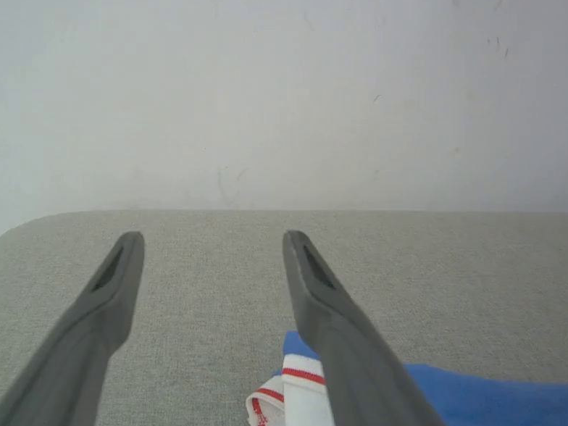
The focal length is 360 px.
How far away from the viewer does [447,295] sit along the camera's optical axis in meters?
0.345

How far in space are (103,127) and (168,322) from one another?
0.386 meters

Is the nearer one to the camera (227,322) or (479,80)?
(227,322)

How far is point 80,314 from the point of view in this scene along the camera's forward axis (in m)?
0.069

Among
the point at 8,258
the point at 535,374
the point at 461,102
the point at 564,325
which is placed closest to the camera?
the point at 535,374

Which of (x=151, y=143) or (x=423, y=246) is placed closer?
(x=423, y=246)

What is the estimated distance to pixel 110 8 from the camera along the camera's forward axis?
446 millimetres

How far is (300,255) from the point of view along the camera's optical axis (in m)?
0.093

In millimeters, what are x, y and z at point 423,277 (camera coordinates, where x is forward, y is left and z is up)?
(366, -130, -61)

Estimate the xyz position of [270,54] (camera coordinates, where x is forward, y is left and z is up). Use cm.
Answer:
(51.1, 1.9, 23.1)

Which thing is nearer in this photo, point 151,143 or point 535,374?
point 535,374

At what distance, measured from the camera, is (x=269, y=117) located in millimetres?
561

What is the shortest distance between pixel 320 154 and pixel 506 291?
332 mm

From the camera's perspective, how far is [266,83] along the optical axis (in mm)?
533

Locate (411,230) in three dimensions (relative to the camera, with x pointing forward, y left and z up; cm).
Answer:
(45.1, -14.7, -1.9)

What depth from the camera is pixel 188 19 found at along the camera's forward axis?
46.9 centimetres

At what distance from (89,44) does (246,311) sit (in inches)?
17.36

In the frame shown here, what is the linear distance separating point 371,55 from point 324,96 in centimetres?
8.6

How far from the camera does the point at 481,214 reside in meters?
0.501

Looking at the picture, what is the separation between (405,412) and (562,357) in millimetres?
307

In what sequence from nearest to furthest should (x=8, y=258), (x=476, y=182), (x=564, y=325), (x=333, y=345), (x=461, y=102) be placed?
(x=333, y=345) → (x=564, y=325) → (x=8, y=258) → (x=461, y=102) → (x=476, y=182)

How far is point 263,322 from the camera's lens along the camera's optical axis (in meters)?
0.298

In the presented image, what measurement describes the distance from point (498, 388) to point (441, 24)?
47.5 cm
